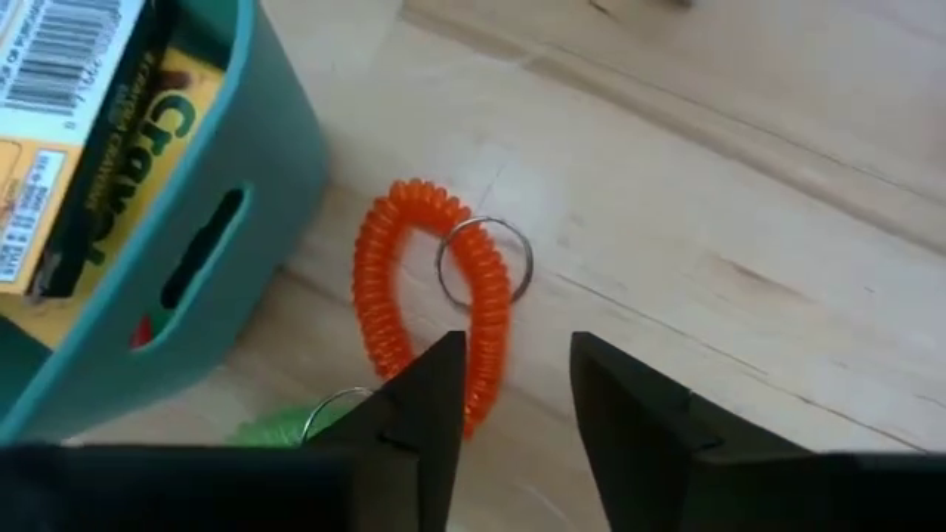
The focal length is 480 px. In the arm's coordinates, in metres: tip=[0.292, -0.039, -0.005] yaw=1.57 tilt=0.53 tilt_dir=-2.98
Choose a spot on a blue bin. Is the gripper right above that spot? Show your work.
Blue bin: pixel (70, 386)
Spot straight below the gripper: (520, 351)
Offset right in the image ≈ -0.063 m
Offset up in the image ≈ -0.005 m
Image right, in the arm's axes = (cos(yaw), sin(yaw)) = (cos(1.57), sin(1.57)) = (0.001, 1.000)
Image up, in the arm's axes = (-sin(yaw), cos(yaw)) = (-1.000, 0.001)
Move = offset right × image right + offset up × image up = -0.063 × (0.001, 1.000) + (-0.005) × (-1.000, 0.001) = (0.005, -0.063) m
Target = tip + move = (0.292, -0.039) + (0.005, -0.063) = (0.297, -0.102) m
Distance to move = √(0.005² + (-0.063)²) = 0.063 m
Lined up (within 0.02 m)? 0.063 ≥ 0.02, so no
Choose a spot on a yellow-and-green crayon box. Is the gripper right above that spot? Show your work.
Yellow-and-green crayon box: pixel (192, 79)
Spot straight below the gripper: (520, 351)
Offset right in the image ≈ -0.074 m
Offset up in the image ≈ 0.061 m
Image right, in the arm's axes = (cos(yaw), sin(yaw)) = (cos(1.57), sin(1.57)) = (0.001, 1.000)
Image up, in the arm's axes = (-sin(yaw), cos(yaw)) = (-1.000, 0.001)
Move = offset right × image right + offset up × image up = -0.074 × (0.001, 1.000) + 0.061 × (-1.000, 0.001) = (-0.061, -0.074) m
Target = tip + move = (0.292, -0.039) + (-0.061, -0.074) = (0.231, -0.113) m
Distance to move = √((-0.061)² + (-0.074)²) = 0.096 m
Lined up (within 0.02 m)? 0.096 ≥ 0.02, so no
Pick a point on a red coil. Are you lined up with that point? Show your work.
Red coil: pixel (419, 206)
Spot straight below the gripper: (520, 351)
Offset right in the image ≈ -0.025 m
Offset up in the image ≈ 0.037 m
Image right, in the arm's axes = (cos(yaw), sin(yaw)) = (cos(1.57), sin(1.57)) = (0.001, 1.000)
Image up, in the arm's axes = (-sin(yaw), cos(yaw)) = (-1.000, 0.001)
Move = offset right × image right + offset up × image up = -0.025 × (0.001, 1.000) + 0.037 × (-1.000, 0.001) = (-0.037, -0.025) m
Target = tip + move = (0.292, -0.039) + (-0.037, -0.025) = (0.255, -0.064) m
Distance to move = √((-0.037)² + (-0.025)²) = 0.045 m
Lined up (within 0.02 m)? 0.045 ≥ 0.02, so no
